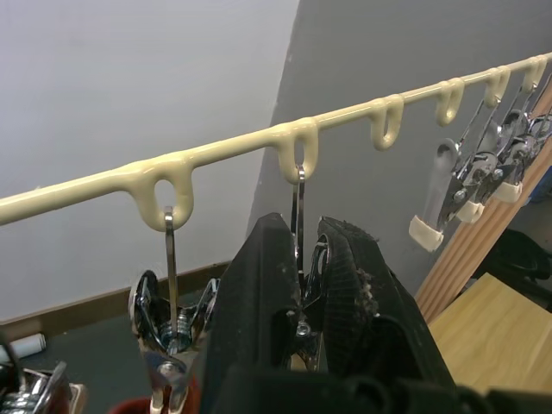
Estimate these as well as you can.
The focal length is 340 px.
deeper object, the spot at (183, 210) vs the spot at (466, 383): the spot at (466, 383)
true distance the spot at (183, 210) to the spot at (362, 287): 6.0 cm
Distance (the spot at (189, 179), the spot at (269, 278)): 4.8 cm
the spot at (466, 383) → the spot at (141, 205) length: 36.4 cm
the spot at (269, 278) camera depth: 6.8 cm
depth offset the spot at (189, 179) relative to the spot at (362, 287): 3.4 cm
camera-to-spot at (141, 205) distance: 9.7 cm
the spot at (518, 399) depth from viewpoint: 5.3 cm
